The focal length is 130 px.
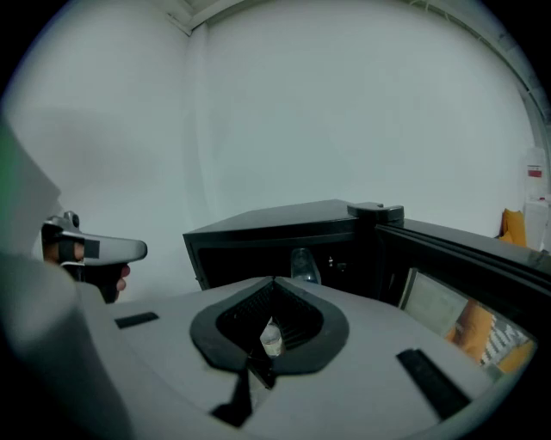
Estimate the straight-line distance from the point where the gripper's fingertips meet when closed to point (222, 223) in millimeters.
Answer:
244

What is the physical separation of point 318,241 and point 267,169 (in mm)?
420

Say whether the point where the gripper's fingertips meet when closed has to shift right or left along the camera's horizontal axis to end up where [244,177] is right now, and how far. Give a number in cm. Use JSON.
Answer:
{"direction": "left", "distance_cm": 12.8}

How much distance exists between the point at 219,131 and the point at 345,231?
2.210 ft

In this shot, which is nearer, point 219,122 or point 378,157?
point 378,157

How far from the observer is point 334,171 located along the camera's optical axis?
1.483ft

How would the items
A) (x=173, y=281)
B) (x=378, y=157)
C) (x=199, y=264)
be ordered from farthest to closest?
(x=173, y=281) > (x=378, y=157) > (x=199, y=264)

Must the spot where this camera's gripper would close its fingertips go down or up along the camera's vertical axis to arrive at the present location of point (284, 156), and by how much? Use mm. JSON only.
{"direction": "up", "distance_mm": 293}

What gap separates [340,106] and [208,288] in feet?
2.445

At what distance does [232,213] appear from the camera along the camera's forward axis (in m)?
0.598

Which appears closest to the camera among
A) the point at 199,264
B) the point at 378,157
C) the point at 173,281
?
the point at 199,264

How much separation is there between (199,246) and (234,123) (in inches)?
22.22

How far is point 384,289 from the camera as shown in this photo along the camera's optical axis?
4.65 inches

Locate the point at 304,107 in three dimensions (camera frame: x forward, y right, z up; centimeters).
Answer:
(42.8, 12.0, 44.2)

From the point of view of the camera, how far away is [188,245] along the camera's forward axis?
9.91 inches

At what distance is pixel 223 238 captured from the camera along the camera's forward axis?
8.72 inches

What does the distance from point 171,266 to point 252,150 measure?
2.089 feet

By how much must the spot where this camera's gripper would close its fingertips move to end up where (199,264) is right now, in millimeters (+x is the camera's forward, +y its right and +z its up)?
(146, -159, -52)

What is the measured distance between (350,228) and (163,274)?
2.256 ft

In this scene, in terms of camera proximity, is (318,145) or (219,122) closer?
(318,145)

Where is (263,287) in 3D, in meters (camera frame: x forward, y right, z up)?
(0.092, -0.008, -0.054)

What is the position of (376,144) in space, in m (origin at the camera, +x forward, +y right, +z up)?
(0.383, 0.390, 0.275)

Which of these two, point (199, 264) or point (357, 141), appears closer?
point (199, 264)

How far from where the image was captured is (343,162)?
17.15 inches

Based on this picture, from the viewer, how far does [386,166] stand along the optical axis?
1.272ft

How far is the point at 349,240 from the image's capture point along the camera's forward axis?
0.548ft

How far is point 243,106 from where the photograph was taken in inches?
19.14
